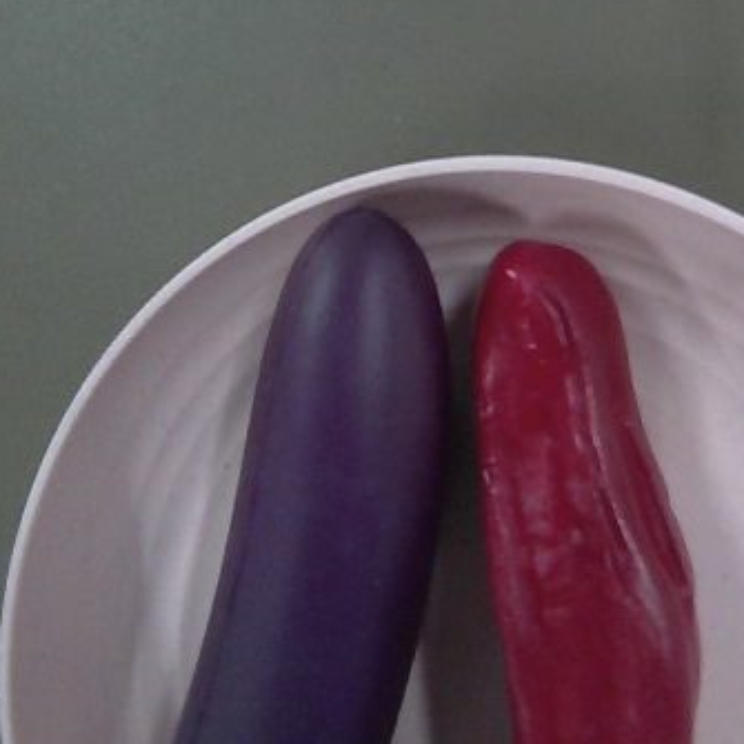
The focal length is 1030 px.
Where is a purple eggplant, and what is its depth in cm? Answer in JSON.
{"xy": [320, 591], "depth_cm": 18.1}
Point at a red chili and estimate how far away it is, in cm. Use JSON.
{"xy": [591, 585], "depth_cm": 17.8}
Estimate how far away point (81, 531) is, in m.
0.218
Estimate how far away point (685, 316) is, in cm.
20.6
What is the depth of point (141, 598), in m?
0.226
